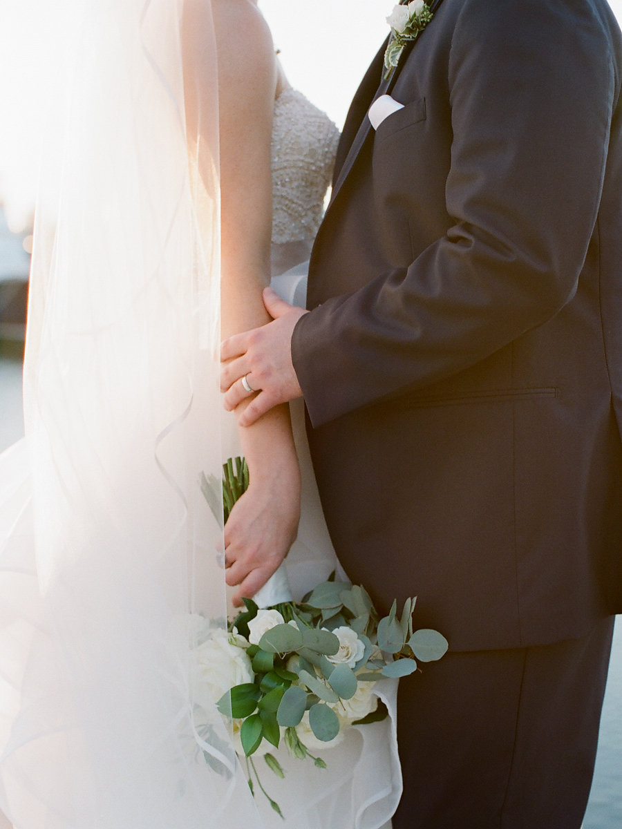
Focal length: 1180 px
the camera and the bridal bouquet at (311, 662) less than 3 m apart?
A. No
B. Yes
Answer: B. Yes
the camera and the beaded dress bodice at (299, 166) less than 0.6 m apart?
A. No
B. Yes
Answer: A. No
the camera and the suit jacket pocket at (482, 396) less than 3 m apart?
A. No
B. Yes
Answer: B. Yes
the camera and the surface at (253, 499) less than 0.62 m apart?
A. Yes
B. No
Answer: B. No
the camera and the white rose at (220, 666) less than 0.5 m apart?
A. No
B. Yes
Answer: A. No
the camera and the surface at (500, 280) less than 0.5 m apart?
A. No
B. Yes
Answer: A. No
